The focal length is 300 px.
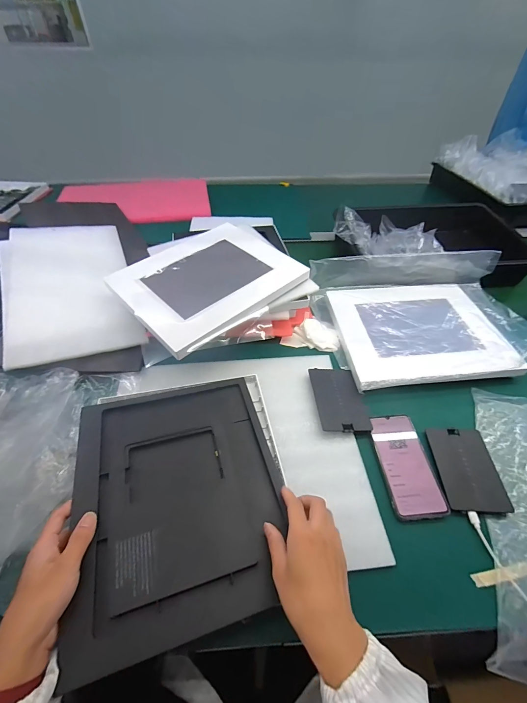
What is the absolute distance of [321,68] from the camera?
1.453 metres

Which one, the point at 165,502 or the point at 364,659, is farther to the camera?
the point at 165,502

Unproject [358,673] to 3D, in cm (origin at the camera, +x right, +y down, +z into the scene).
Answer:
(7.5, 25.4, 24.1)

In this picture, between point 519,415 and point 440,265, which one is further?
point 440,265

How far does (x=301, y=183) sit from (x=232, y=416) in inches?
45.51

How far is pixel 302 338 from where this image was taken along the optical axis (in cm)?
60.6

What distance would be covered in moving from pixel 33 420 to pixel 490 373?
0.733 m

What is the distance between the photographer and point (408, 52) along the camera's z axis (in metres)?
1.326

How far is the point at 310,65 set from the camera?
1.455 m

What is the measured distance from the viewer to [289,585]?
11.31 inches

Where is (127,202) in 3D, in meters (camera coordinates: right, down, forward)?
(-0.430, -0.470, 0.963)

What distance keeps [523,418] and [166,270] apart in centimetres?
66.8

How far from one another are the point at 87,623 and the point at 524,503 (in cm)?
53.5

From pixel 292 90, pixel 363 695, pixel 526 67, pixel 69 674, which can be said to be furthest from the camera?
pixel 292 90

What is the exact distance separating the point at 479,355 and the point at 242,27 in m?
1.787

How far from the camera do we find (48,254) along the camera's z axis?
2.119 feet

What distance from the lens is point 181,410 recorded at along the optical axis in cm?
46.5

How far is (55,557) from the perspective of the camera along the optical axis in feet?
0.982

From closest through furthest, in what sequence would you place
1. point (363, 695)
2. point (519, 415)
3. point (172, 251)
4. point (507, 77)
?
point (363, 695), point (519, 415), point (172, 251), point (507, 77)

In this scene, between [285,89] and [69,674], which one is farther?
[285,89]

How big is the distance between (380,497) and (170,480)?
28.0 cm

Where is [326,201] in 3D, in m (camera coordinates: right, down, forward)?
(0.258, -0.615, 1.250)

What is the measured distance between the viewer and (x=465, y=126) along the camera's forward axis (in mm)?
1420
